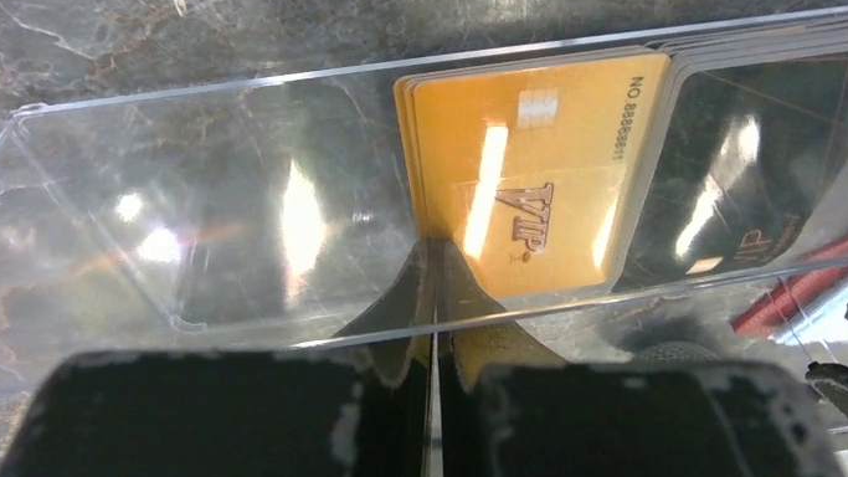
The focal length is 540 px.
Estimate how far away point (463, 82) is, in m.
0.116
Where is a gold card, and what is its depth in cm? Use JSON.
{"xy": [533, 133], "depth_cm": 12.6}
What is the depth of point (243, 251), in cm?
15.1
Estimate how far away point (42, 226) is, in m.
0.133
